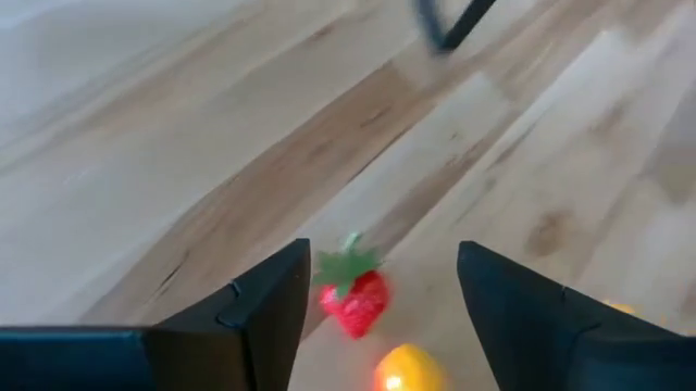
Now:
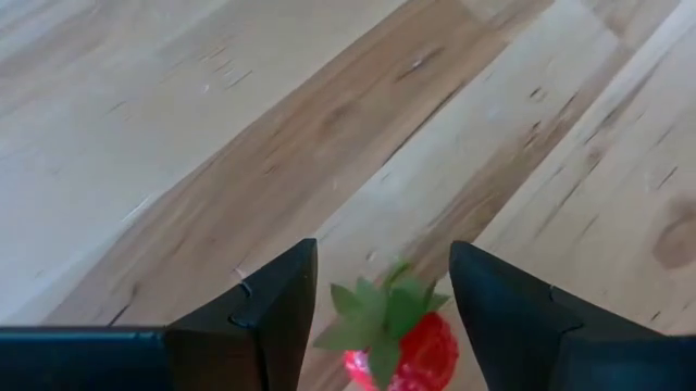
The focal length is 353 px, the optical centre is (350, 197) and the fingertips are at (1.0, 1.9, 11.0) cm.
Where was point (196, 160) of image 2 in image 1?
[223, 177]
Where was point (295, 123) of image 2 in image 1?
[289, 155]
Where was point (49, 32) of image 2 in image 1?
[129, 91]
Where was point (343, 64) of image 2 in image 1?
[322, 117]
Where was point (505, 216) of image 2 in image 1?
[429, 219]
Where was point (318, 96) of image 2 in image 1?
[305, 137]
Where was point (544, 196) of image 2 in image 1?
[455, 207]
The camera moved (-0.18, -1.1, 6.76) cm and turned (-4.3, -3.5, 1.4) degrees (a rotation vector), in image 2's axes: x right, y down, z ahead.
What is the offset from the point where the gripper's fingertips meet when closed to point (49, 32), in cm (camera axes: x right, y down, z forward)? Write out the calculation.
In image 1: (129, 91)
Lens distortion: small
Corrected for the turn = (129, 91) rotated by (4.3, 3.5, -1.4) degrees = (150, 71)
Shift in x = 150 - 49 = 101 px
Pixels from centre = 150 - 350 = -200 px
Depth = (focal length * move right - pixels from centre * move ahead) / shift = (353 * (-0.18) - (-200) * 6.76) / 101 = (-63.54 - (-1352)) / 101 = 1288.46 / 101 = 12.8 cm
Right of the camera = (x - centre x) * depth / focal length = (49 - 350) * 12.8 / 353 = -10.9 cm
Down from the camera = (y - centre y) * depth / focal length = (32 - 197) * 12.8 / 353 = -6.0 cm
From the fingertips = (right, down, depth) - fingertips = (-10.9, -6.0, 12.8) - (1.0, 1.9, 11.0) = (-11.9, -7.9, 1.8) cm
Would the fingertips close on that exact spot? no
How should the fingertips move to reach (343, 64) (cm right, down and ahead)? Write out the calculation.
In image 1: (322, 117)
Lens distortion: small
Corrected for the turn = (322, 117) rotated by (4.3, 3.5, -1.4) degrees = (341, 89)
Shift in y = 89 - 64 = 25 px
Pixels from centre = 89 - 197 = -108 px
Depth = (focal length * move down - pixels from centre * move ahead) / shift = (353 * (-1.1) - (-108) * 6.76) / 25 = (-388.3 - (-730.08)) / 25 = 341.78 / 25 = 13.7 cm
Right of the camera = (x - centre x) * depth / focal length = (343 - 350) * 13.7 / 353 = -0.3 cm
Down from the camera = (y - centre y) * depth / focal length = (64 - 197) * 13.7 / 353 = -5.2 cm
From the fingertips = (right, down, depth) - fingertips = (-0.3, -5.2, 13.7) - (1.0, 1.9, 11.0) = (-1.3, -7.1, 2.7) cm
Would the fingertips close on that exact spot? no
